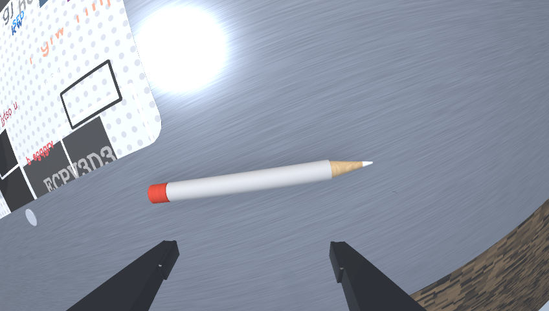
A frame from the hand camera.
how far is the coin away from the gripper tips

249 mm

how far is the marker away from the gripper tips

55 mm

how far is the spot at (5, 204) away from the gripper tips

303 mm

